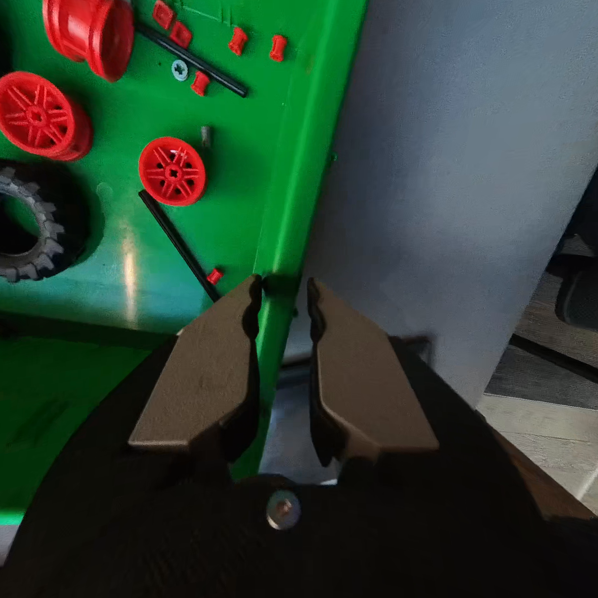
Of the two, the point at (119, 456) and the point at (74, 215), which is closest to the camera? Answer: the point at (119, 456)
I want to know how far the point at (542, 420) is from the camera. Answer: 132.7cm
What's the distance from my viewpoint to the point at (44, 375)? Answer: 14.6cm
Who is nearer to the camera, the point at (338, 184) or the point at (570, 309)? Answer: the point at (338, 184)
